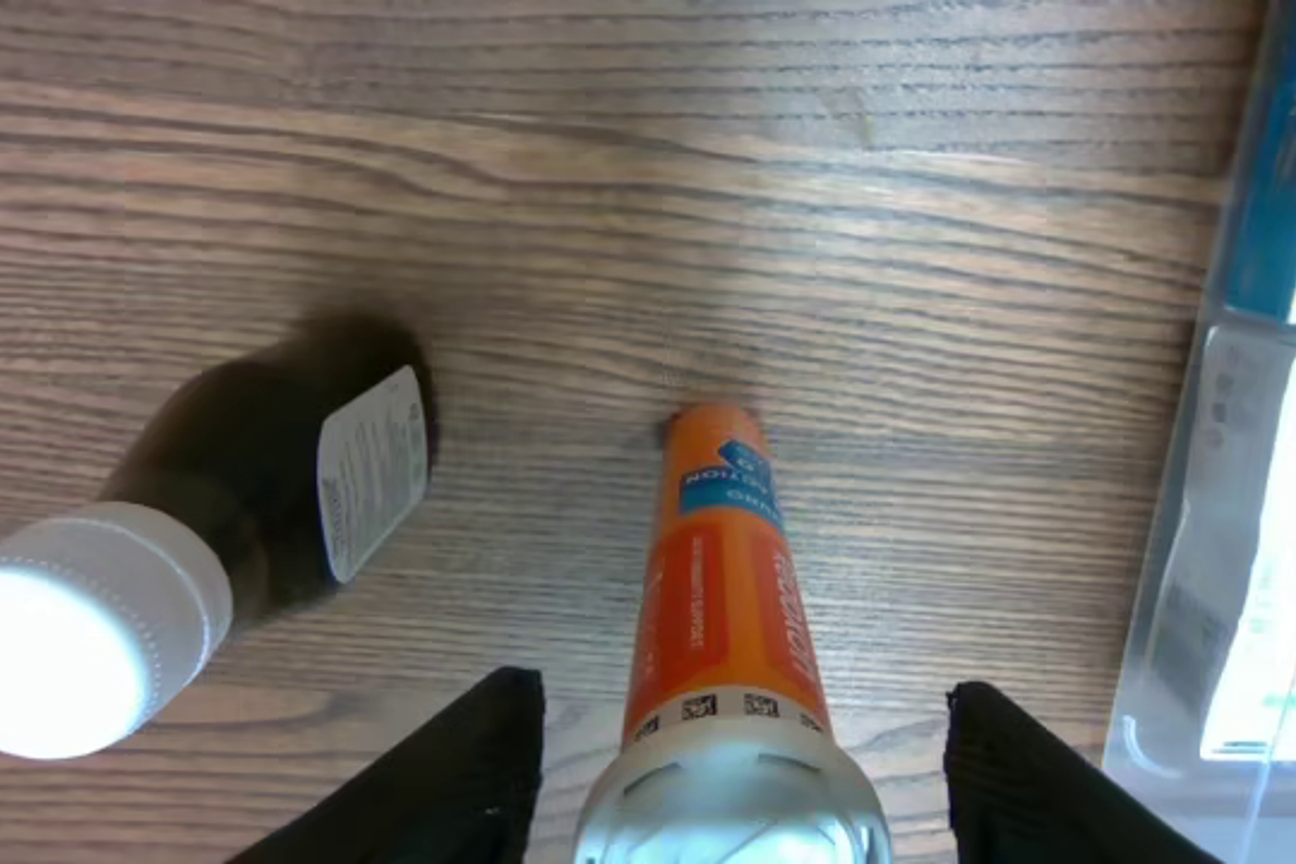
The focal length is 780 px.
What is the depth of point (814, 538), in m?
0.221
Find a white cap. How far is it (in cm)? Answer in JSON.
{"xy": [102, 591], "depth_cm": 9.9}
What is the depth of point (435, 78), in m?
0.180
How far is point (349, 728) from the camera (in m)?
0.235
